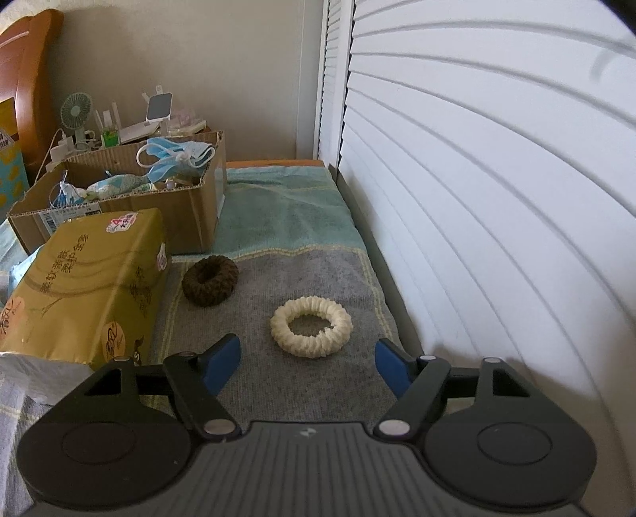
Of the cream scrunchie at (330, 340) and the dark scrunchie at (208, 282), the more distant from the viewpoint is the dark scrunchie.
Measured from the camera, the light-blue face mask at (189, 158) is 9 inches away.
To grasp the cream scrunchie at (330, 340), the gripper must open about 2 inches.
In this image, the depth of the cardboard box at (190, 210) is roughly 8 inches.
